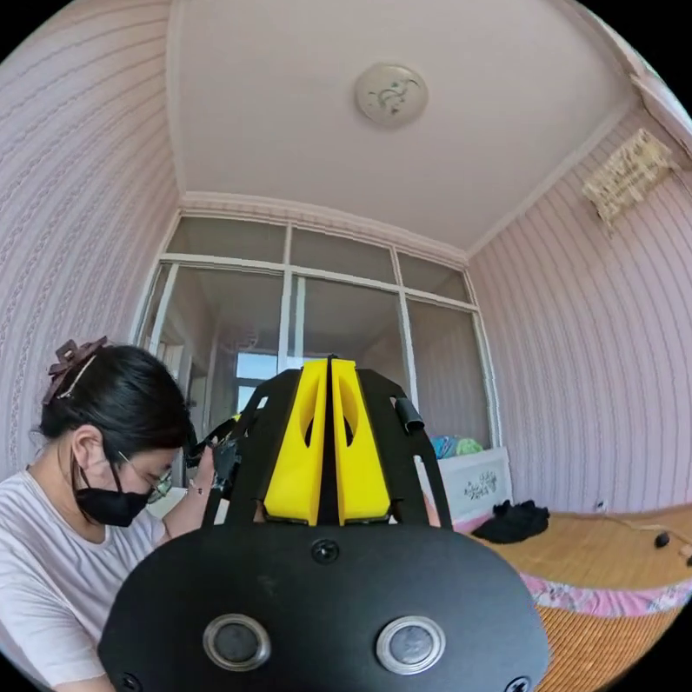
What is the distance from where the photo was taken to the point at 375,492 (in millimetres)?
60

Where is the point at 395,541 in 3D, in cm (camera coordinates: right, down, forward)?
(1.2, 4.3, 4.3)

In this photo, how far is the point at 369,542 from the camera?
0.04 m

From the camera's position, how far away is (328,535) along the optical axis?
0.04 meters

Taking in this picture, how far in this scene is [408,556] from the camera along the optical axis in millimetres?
40

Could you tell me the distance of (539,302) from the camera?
1.52m

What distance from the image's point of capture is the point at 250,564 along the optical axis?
3.6 cm

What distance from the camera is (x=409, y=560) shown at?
0.129 feet

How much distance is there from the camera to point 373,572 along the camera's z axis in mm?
37

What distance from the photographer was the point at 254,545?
4.0 centimetres
